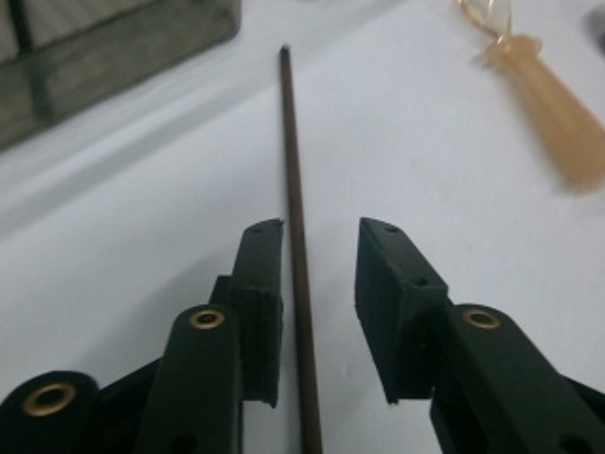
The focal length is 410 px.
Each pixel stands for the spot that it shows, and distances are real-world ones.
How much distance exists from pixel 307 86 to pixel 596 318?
0.463 feet

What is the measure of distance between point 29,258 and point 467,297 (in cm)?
14.8

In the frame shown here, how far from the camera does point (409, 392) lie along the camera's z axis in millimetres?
78

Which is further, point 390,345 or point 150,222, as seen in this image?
point 150,222

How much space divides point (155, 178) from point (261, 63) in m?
0.07

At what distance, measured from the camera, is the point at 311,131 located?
6.60 inches

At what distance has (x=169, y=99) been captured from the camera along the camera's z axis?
16.5 centimetres

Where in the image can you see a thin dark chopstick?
(295, 218)

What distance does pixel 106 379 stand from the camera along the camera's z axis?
117mm

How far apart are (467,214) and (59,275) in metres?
0.15

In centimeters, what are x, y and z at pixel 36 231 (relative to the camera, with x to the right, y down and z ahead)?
(-9.0, 0.2, 13.3)

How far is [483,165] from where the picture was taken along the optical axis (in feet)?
0.56

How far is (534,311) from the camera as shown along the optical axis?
0.15 m

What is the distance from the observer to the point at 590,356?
0.466 ft

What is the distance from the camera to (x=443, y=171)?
16.8 centimetres

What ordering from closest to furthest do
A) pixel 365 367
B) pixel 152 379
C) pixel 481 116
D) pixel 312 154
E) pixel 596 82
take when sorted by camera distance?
pixel 152 379
pixel 365 367
pixel 312 154
pixel 481 116
pixel 596 82

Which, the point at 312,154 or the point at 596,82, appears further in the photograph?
the point at 596,82

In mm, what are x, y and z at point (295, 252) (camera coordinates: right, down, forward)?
(-3, 9, 144)
